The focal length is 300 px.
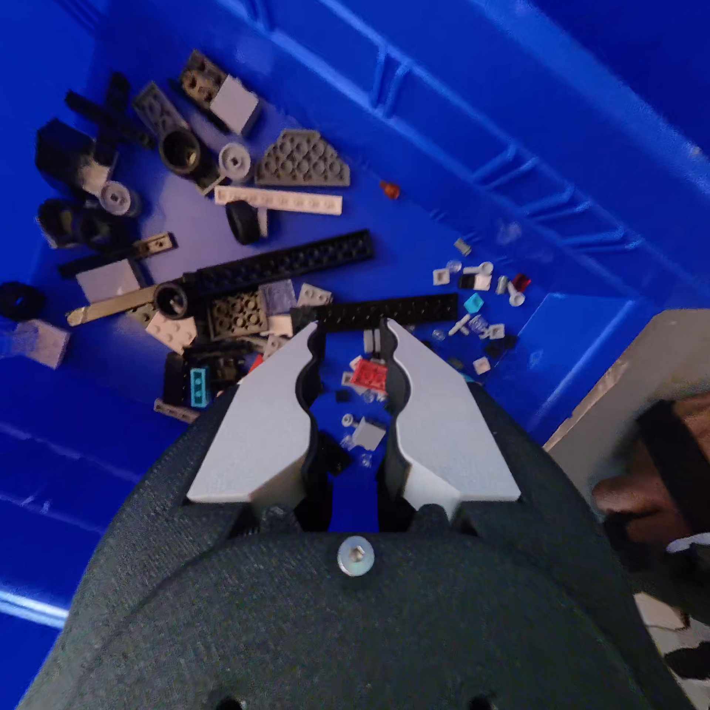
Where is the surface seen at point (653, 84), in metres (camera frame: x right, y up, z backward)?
(0.092, 0.083, -0.092)

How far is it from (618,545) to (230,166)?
0.982ft

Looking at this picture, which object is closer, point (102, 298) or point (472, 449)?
point (472, 449)

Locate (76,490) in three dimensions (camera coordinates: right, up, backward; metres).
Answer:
(-0.123, -0.060, -0.132)

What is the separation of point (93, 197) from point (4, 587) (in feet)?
0.55

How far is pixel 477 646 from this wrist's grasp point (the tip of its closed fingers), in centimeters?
12.6

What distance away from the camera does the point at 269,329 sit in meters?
0.17

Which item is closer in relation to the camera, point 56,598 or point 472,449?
point 472,449

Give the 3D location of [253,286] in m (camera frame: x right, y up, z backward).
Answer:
(-0.055, 0.037, -0.162)

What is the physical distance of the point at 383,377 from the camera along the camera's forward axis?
0.18 metres

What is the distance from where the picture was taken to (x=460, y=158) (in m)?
0.11

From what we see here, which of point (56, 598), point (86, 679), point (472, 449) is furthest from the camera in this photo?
point (56, 598)

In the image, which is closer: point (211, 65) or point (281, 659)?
point (281, 659)

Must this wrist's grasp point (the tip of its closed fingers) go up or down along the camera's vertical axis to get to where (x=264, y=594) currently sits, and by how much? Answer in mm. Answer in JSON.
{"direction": "down", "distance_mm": 53}

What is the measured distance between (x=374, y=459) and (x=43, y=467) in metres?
0.17

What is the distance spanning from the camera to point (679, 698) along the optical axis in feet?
0.13

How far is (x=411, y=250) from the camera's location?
0.17m

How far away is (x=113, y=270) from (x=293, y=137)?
11.7 cm

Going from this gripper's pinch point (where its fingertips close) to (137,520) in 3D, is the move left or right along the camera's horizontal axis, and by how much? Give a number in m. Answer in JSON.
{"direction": "left", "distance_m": 0.044}

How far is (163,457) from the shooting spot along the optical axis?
0.07 meters

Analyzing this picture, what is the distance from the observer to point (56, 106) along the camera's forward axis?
0.13 m

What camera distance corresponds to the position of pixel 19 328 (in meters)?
0.16

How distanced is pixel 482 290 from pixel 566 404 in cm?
7.4

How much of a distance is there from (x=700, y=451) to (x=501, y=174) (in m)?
0.19

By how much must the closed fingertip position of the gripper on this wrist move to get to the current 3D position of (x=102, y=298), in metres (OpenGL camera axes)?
(-0.138, 0.015, -0.010)

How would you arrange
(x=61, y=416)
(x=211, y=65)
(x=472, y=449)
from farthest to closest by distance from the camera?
(x=61, y=416), (x=211, y=65), (x=472, y=449)

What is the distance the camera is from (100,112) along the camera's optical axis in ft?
0.44
